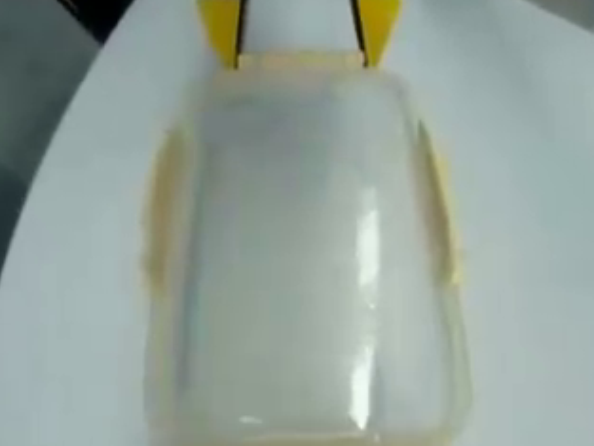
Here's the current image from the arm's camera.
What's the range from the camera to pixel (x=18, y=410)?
170 mm
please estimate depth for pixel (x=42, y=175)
247 mm
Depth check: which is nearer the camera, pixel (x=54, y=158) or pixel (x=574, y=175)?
Pixel (x=54, y=158)
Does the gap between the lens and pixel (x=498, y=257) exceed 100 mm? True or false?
True
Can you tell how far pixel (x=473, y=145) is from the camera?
298 mm
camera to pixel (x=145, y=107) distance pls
283 mm
